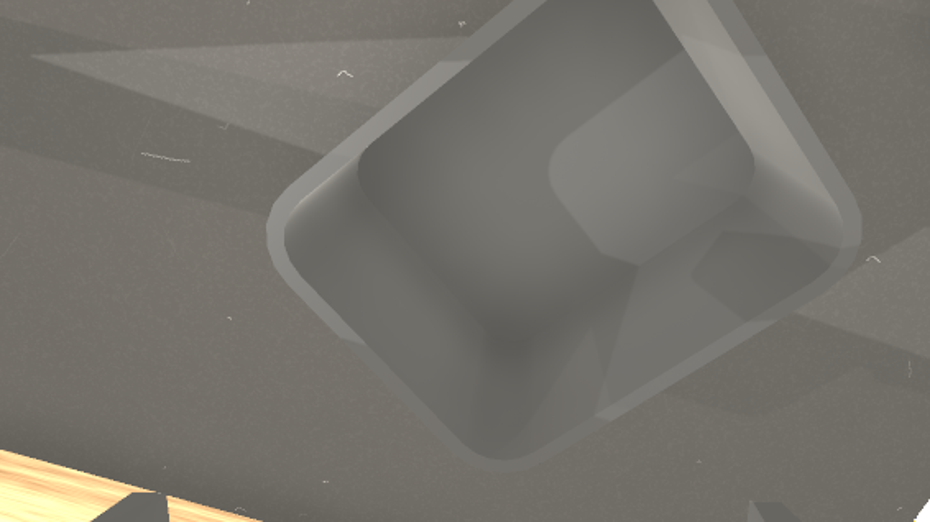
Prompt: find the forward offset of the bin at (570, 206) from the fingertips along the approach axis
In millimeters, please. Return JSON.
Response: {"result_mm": 142}

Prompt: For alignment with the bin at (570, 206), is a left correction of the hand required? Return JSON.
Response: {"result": false}

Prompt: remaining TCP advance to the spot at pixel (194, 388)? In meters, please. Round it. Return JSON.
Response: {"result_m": 0.16}

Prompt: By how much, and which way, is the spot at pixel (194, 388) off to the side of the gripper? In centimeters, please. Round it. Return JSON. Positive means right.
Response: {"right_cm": -14}

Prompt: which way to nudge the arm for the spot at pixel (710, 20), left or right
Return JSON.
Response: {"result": "right"}

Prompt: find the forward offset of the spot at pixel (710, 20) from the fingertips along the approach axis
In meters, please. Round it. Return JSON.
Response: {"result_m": 0.07}

